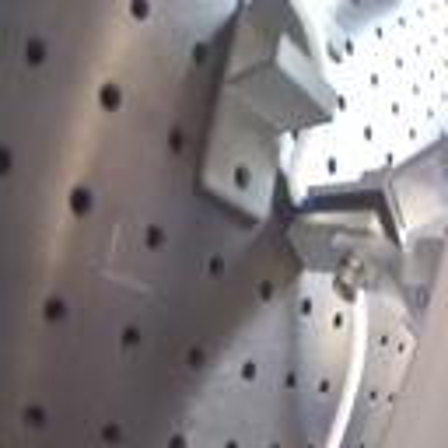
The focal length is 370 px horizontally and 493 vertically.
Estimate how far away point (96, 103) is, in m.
0.10
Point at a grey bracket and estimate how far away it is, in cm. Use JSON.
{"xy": [271, 89], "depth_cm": 11.6}
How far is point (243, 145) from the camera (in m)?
0.13
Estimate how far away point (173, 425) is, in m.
0.12
